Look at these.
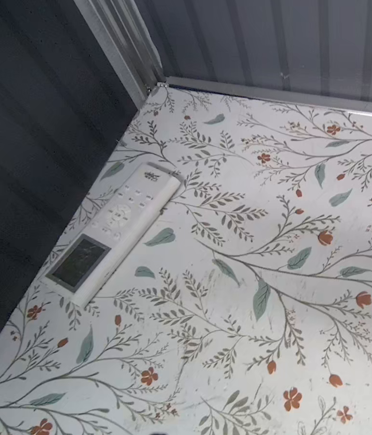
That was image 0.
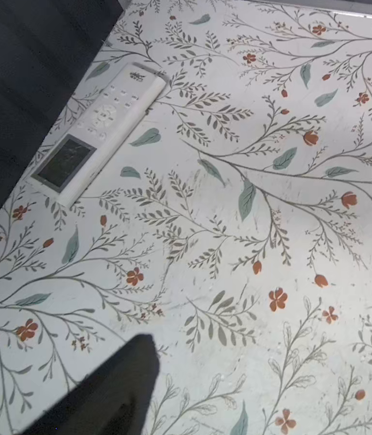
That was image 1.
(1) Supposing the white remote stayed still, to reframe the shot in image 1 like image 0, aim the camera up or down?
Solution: up
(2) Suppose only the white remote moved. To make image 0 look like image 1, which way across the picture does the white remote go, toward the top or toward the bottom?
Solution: toward the top
